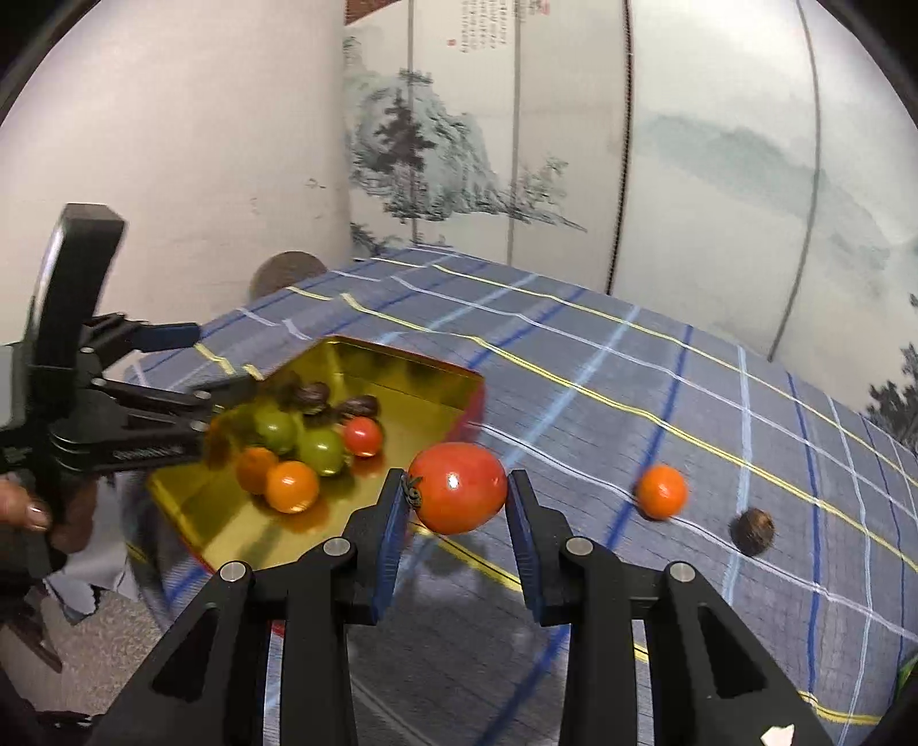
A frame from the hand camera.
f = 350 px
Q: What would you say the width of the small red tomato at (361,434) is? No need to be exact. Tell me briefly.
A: The small red tomato at (361,434): about 3 cm.
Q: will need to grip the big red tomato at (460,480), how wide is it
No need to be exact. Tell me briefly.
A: About 3 cm across.
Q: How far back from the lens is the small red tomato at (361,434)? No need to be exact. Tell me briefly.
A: Looks like 26 cm.
